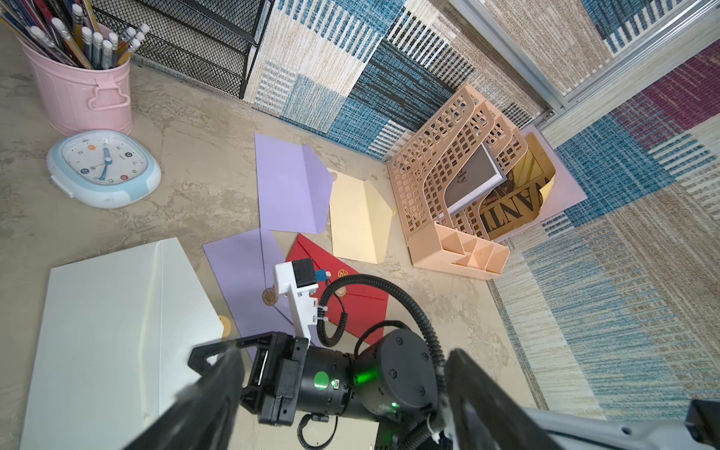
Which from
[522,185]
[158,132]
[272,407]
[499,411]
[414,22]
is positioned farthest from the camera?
[522,185]

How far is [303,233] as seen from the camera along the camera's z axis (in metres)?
0.476

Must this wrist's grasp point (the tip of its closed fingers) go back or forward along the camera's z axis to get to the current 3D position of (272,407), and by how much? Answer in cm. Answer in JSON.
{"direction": "forward", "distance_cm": 12.1}

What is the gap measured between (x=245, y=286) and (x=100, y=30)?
337mm

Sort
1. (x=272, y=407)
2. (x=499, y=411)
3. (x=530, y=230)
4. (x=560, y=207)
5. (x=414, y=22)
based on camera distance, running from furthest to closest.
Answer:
(x=530, y=230), (x=560, y=207), (x=414, y=22), (x=272, y=407), (x=499, y=411)

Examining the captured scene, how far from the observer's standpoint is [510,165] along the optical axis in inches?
26.97

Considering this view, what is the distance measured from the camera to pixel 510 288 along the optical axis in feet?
2.505

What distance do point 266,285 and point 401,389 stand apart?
25.6 cm

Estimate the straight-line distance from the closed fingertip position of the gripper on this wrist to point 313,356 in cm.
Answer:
17.1

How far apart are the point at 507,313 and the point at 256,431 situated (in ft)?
2.425

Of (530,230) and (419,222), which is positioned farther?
(530,230)

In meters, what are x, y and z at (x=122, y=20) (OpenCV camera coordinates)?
(-0.365, -0.301, 0.406)

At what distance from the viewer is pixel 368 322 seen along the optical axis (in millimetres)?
459

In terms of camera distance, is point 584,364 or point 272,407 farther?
point 584,364

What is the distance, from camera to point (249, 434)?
0.294m

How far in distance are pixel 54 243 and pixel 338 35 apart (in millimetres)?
522

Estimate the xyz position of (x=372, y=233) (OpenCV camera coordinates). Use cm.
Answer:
(5.7, 3.3, 58.2)

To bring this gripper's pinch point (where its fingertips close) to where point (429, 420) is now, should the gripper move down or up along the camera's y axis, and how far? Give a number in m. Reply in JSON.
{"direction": "down", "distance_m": 0.097}

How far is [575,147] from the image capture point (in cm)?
68.1

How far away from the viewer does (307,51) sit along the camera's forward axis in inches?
19.95

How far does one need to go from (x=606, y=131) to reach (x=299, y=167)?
768 millimetres

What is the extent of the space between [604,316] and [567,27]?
0.613 m

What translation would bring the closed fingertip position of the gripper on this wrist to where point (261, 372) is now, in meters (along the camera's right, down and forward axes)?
(-0.079, 0.081, 0.134)

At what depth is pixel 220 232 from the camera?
391mm

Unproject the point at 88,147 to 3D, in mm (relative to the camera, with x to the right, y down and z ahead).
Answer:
(-327, -84, 316)

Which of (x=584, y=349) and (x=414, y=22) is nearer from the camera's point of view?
(x=414, y=22)

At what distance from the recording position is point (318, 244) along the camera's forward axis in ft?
1.585
